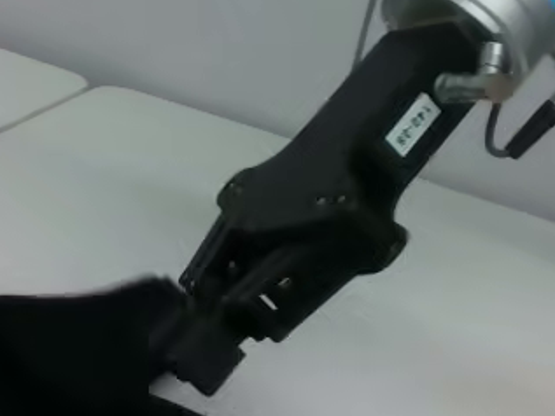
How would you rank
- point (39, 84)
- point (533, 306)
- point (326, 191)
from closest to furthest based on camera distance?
point (326, 191), point (533, 306), point (39, 84)

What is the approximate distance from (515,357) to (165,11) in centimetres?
42.0

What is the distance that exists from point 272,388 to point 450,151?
0.387 m

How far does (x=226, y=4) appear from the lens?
850 millimetres

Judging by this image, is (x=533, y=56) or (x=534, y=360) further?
(x=534, y=360)

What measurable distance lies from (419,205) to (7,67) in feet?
1.134

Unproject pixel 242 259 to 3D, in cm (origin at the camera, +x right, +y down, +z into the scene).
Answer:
(-1.3, 2.0, 41.2)

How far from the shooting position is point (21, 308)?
0.495m

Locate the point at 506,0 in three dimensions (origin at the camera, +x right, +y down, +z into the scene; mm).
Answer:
(87, -80, 414)

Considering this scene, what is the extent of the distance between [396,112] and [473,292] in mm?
284

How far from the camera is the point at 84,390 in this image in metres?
0.447

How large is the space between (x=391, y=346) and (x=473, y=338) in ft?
0.197

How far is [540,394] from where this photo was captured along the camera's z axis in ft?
1.861

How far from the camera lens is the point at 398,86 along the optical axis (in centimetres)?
41.0

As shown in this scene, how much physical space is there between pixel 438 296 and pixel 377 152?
10.45 inches

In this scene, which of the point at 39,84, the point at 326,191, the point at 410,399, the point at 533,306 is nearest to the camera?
the point at 326,191

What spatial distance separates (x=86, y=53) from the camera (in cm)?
89.1

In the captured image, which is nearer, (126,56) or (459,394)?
(459,394)

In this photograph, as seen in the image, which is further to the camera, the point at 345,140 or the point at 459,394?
the point at 459,394

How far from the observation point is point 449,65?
416mm

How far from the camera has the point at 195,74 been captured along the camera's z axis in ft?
2.871

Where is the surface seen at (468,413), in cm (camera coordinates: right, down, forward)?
(9.1, 9.8, 53.3)

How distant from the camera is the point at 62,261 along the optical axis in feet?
1.862
